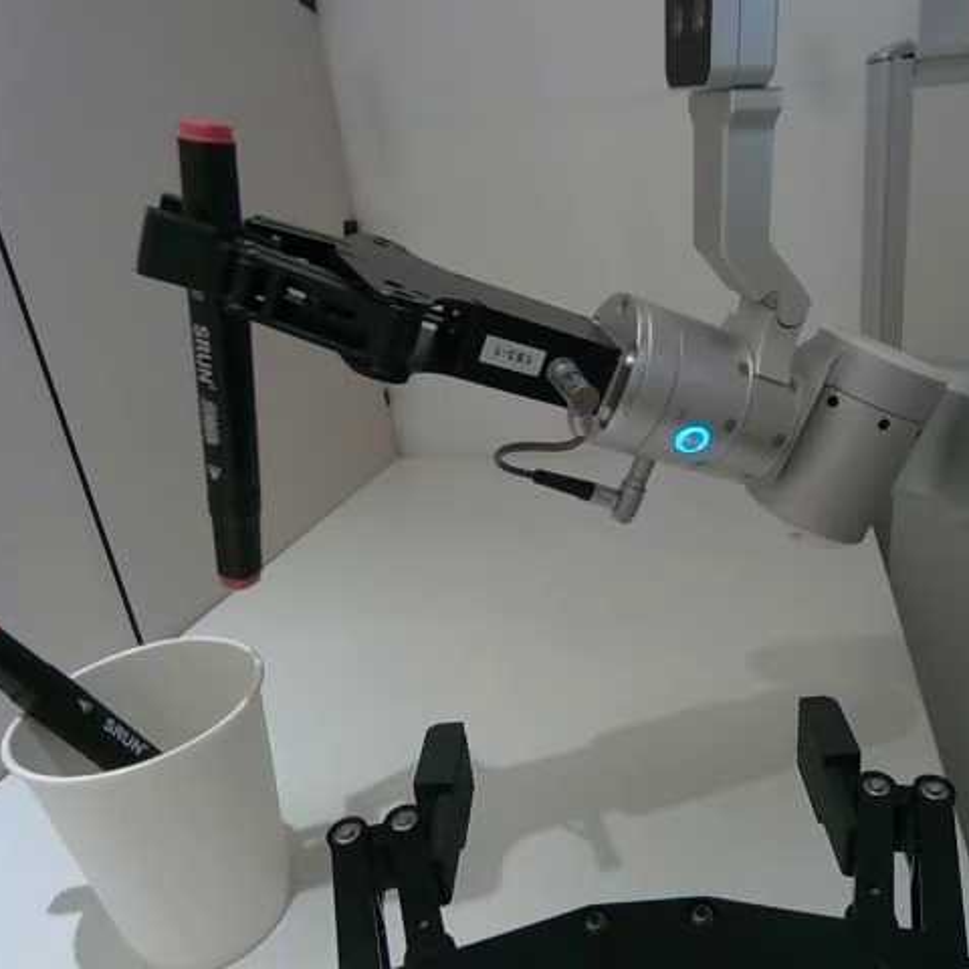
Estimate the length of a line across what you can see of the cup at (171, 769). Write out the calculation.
Real size ≈ 13.2 cm
Edges: (97, 662), (276, 921)
Apparent size = √((276 − 97)² + (921 − 662)²) = 315 px
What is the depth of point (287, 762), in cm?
43.4
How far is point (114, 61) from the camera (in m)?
0.51
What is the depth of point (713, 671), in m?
0.50
